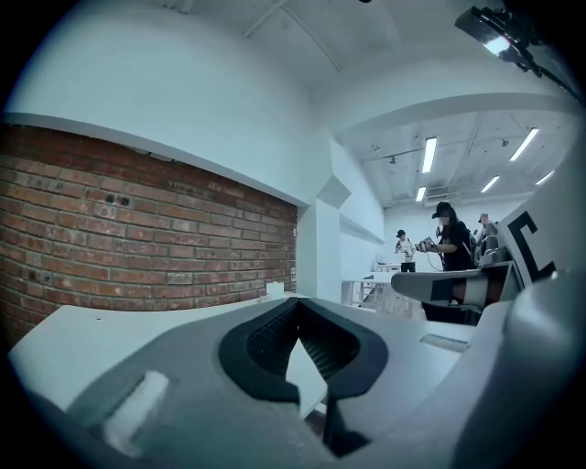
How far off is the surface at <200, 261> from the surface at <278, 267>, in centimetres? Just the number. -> 50.0
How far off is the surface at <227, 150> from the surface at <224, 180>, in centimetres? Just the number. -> 17.2
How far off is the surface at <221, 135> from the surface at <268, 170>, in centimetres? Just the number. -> 31.3
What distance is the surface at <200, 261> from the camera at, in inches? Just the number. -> 21.9
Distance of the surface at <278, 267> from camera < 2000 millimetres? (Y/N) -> Y
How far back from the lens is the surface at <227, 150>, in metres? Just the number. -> 0.554
